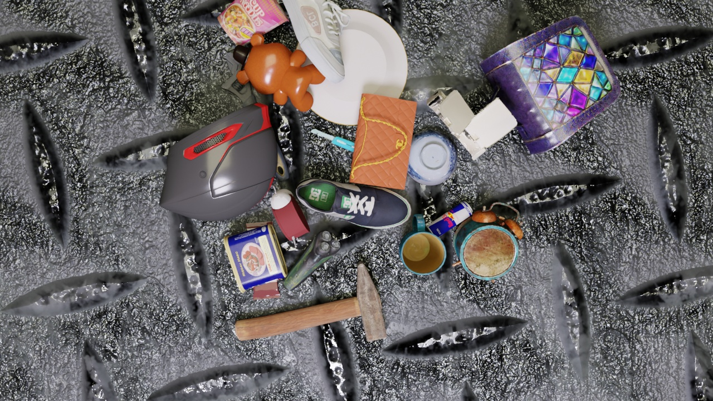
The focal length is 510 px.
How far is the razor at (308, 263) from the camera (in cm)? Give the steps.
Opposite edges: (284, 286), (335, 237)
Real span across the view ≈ 14.1 cm
Apparent span = √((335 - 284)² + (286 - 237)²) = 71 px
Distance from the camera = focal length × real span / apparent span = 510 × 14.1 / 71 = 101.3 cm
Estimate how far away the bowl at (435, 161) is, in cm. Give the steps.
Opposite edges: (431, 130), (431, 185)
Real span across the view ≈ 11.0 cm
Apparent span = 185 - 130 = 55 px
Distance from the camera = focal length × real span / apparent span = 510 × 11.0 / 55 = 102.0 cm
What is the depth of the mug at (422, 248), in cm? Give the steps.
Opposite edges: (422, 214), (422, 275)
Real span across the view ≈ 11.9 cm
Apparent span = 275 - 214 = 61 px
Distance from the camera = focal length × real span / apparent span = 510 × 11.9 / 61 = 99.5 cm
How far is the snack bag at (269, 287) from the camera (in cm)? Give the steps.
Opposite edges: (259, 221), (266, 299)
Real span across the view ≈ 15.8 cm
Apparent span = √((266 - 259)² + (299 - 221)²) = 78 px
Distance from the camera = focal length × real span / apparent span = 510 × 15.8 / 78 = 103.3 cm
